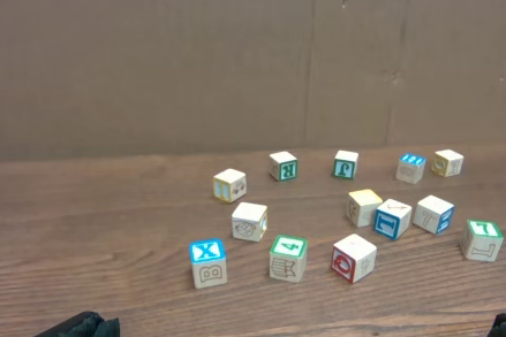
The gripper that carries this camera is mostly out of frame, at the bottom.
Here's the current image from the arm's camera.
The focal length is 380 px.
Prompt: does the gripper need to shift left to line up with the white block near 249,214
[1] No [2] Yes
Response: [2]

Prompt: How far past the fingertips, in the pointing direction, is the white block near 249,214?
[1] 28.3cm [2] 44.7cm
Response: [1]

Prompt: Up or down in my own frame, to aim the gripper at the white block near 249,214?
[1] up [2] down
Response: [2]

